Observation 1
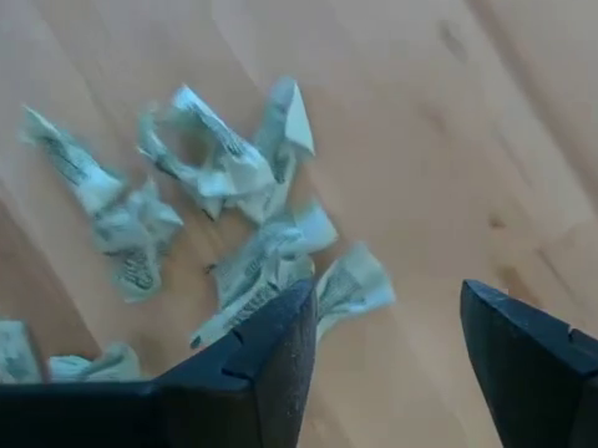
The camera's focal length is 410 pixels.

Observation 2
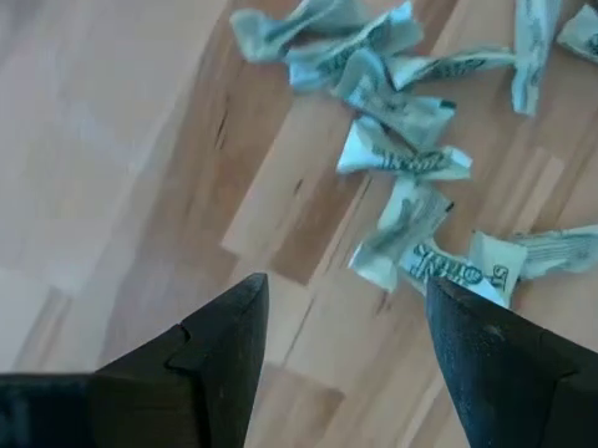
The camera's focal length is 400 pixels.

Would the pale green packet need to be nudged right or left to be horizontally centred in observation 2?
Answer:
Left
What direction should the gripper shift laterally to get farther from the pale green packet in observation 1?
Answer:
Right
